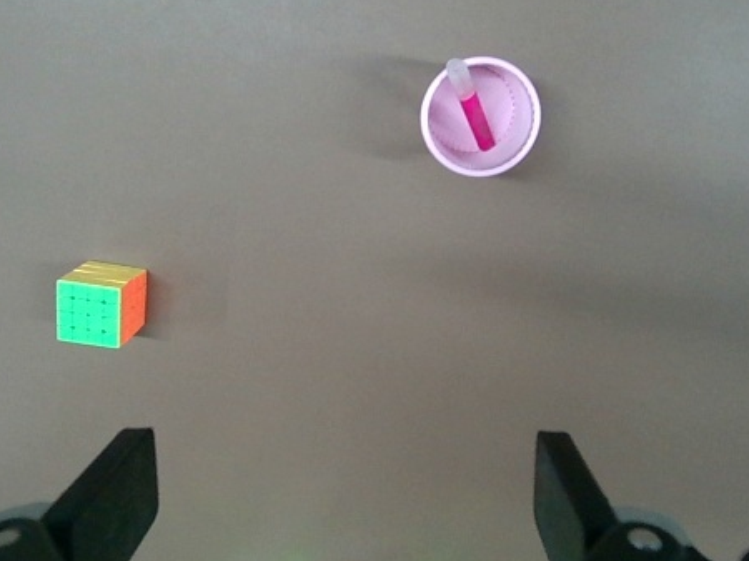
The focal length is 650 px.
To center the gripper on the pink marker at (456, 69), go left or right? Reply in plain English.
I'd say right.
How far above or below the gripper's pointing line does the pink marker at (456, 69) sit in the in-hand camera? Reply in plain English.
5.9 inches up.
remaining gripper advance to the pink marker at (456, 69)? Reply in plain English.
Roughly 12.4 inches.
